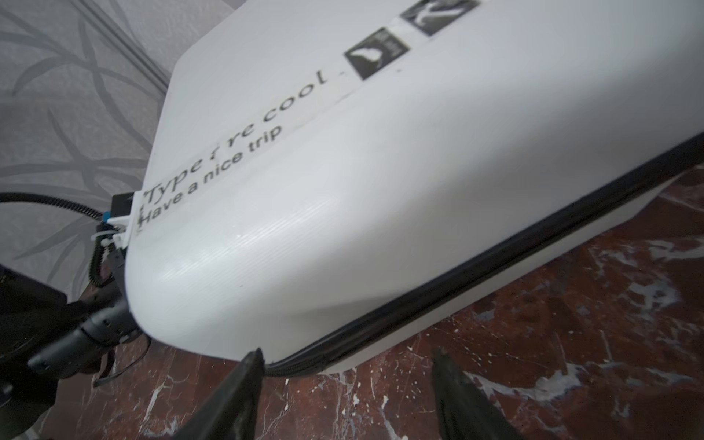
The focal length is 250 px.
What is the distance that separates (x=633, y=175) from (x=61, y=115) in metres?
0.921

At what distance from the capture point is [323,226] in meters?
0.093

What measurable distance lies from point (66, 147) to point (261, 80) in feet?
2.417

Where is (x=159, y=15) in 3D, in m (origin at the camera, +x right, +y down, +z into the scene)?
(-0.417, -0.440, 0.565)

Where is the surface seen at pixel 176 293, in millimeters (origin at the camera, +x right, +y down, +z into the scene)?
(-69, 28, 103)

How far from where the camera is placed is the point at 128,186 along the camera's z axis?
26.46 inches

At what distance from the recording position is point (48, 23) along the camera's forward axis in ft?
1.778

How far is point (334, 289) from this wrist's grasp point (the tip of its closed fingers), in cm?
2.8

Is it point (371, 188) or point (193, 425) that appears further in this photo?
point (371, 188)

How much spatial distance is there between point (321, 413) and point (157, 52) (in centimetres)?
85.6

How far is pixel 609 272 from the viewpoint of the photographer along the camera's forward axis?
8.15 inches

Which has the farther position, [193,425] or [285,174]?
[285,174]

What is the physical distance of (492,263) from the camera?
13.9cm

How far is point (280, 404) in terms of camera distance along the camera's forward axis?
10.46 inches

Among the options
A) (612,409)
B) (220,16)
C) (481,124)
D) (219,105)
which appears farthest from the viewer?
(220,16)

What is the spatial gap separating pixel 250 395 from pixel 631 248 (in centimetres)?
30.3

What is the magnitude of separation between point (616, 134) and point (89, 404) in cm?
64.8

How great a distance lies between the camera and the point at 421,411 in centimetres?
21.4

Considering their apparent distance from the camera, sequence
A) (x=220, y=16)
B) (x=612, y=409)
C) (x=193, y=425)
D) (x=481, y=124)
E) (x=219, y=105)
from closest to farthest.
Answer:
(x=193, y=425), (x=481, y=124), (x=219, y=105), (x=612, y=409), (x=220, y=16)

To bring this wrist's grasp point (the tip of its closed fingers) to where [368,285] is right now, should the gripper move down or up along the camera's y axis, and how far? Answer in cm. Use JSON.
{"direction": "up", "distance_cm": 2.2}

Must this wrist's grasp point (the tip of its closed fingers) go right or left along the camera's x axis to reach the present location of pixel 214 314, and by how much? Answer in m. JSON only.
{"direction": "left", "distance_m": 0.053}

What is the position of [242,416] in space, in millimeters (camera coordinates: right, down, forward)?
(-31, 57, 77)

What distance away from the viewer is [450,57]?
8.9cm

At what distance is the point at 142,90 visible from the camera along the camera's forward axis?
0.690 meters

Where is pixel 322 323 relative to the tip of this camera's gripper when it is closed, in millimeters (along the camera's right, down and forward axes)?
(-9, 0, 36)

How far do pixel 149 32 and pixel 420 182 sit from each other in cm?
83.5

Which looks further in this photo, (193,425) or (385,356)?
(385,356)
